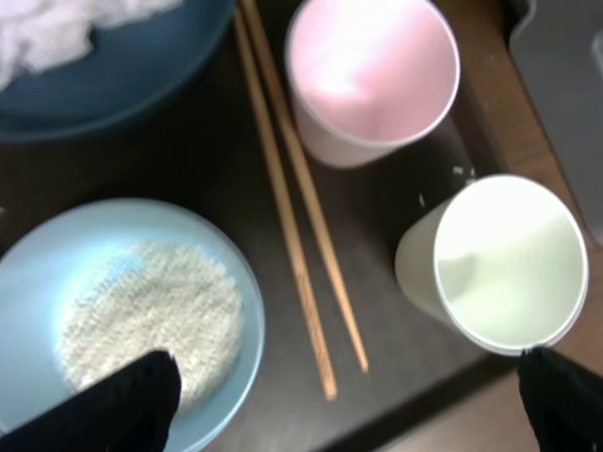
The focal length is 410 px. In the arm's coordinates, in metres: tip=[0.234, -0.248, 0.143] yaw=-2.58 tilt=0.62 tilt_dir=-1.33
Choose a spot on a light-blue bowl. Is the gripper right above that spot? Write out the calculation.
Light-blue bowl: pixel (18, 384)
Spot straight below the gripper: (288, 316)
Error right in the image ≈ -0.124 m
Error up in the image ≈ -0.027 m
Image right, in the arm's axes = (cos(yaw), sin(yaw)) = (cos(-2.58), sin(-2.58)) = (-0.846, -0.533)
Image up, in the arm's axes = (-sin(yaw), cos(yaw)) = (0.533, -0.846)
Move = error right * image right + error up * image up = -0.124 * (-0.846, -0.533) + (-0.027) * (0.533, -0.846) = (0.091, 0.089) m
Target = tip + move = (0.234, -0.248) + (0.091, 0.089) = (0.325, -0.159) m
Length of the move = sqrt(0.091^2 + 0.089^2) = 0.127 m
Lined up (within 0.02 m)? 0.127 >= 0.02, so no
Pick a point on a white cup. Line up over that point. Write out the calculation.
White cup: pixel (491, 261)
Spot straight below the gripper: (288, 316)
Error right in the image ≈ 0.112 m
Error up in the image ≈ 0.032 m
Image right, in the arm's axes = (cos(yaw), sin(yaw)) = (cos(-2.58), sin(-2.58)) = (-0.846, -0.533)
Image up, in the arm's axes = (-sin(yaw), cos(yaw)) = (0.533, -0.846)
Move = error right * image right + error up * image up = 0.112 * (-0.846, -0.533) + 0.032 * (0.533, -0.846) = (-0.078, -0.087) m
Target = tip + move = (0.234, -0.248) + (-0.078, -0.087) = (0.156, -0.335) m
Length of the move = sqrt((-0.078)^2 + (-0.087)^2) = 0.117 m
Lined up to begin with (within 0.02 m)? 0.117 >= 0.02, so no
